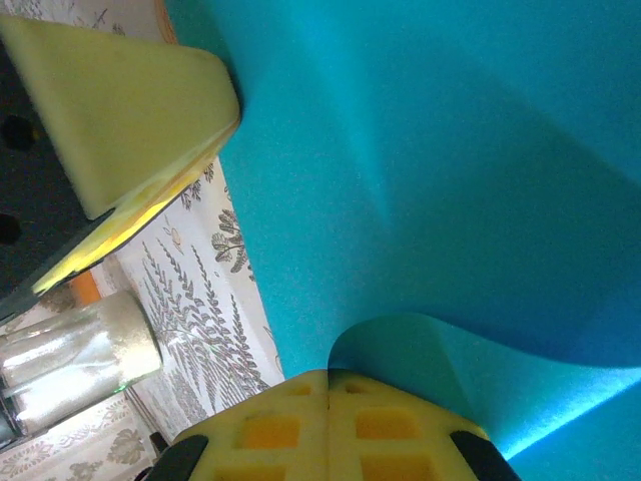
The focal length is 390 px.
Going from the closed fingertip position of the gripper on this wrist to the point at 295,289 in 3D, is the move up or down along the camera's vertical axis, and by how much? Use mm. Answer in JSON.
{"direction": "up", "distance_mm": 23}

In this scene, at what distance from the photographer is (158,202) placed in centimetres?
9.7

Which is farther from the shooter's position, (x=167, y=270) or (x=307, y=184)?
(x=167, y=270)

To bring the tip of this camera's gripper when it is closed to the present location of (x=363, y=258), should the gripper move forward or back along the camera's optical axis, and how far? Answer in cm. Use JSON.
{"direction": "back", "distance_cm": 1.7}

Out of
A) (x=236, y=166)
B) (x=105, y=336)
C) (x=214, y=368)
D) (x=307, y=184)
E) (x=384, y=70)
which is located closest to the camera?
(x=384, y=70)

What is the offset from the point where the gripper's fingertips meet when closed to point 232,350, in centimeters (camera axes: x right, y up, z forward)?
(-3.7, -0.8, 6.0)

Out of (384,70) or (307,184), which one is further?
(307,184)

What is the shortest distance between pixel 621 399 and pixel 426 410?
0.030 metres

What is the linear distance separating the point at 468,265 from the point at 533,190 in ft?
0.050

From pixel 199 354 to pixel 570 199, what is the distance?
18.4 centimetres

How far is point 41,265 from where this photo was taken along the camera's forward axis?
68mm

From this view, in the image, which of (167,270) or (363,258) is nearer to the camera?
(363,258)

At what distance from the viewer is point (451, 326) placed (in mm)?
64

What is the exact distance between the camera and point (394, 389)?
7.9 centimetres

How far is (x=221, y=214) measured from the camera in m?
0.119

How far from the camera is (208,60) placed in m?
0.083

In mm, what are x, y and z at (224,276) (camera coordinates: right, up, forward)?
(-34, -12, 134)

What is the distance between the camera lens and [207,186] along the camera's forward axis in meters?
0.121

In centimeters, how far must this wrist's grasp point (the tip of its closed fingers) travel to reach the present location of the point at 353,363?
1.0

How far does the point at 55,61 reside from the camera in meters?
0.063

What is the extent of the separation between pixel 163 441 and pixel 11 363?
0.830 ft

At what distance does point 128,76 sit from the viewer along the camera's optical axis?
0.071 m

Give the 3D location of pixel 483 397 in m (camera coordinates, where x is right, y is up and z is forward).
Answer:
(0.026, -0.026, 0.064)

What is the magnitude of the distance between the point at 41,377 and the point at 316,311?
22.8cm

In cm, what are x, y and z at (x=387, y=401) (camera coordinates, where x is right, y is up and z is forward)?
(1.2, -3.0, 7.3)

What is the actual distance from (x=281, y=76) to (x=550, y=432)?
0.075 meters

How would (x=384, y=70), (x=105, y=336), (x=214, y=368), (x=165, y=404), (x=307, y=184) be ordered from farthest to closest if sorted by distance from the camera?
(x=165, y=404) → (x=105, y=336) → (x=214, y=368) → (x=307, y=184) → (x=384, y=70)
